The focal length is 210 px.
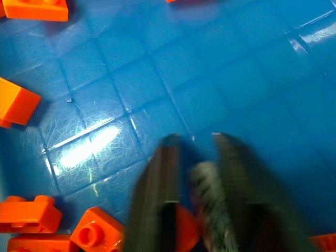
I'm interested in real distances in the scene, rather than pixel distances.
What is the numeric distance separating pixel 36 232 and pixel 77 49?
10.3 centimetres

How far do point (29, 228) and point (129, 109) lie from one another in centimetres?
7.6

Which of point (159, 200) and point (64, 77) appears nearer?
point (159, 200)

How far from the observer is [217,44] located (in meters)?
0.119

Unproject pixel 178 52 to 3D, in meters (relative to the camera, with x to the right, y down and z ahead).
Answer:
(0.008, -0.042, 0.120)

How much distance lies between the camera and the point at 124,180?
110mm

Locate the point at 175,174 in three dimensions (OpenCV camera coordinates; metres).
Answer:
(0.003, 0.017, 0.073)

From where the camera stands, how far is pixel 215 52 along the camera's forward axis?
0.387ft

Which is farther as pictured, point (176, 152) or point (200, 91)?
point (200, 91)

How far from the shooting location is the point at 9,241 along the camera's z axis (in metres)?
0.100

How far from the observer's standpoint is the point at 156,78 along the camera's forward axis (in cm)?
11.9

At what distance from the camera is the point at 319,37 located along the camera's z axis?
0.114 m

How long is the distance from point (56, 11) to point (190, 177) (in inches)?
4.91

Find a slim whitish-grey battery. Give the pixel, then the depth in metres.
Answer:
(207, 194), 0.087 metres

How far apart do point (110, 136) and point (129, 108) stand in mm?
19

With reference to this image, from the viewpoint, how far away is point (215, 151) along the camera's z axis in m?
0.108

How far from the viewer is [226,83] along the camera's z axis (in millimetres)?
114
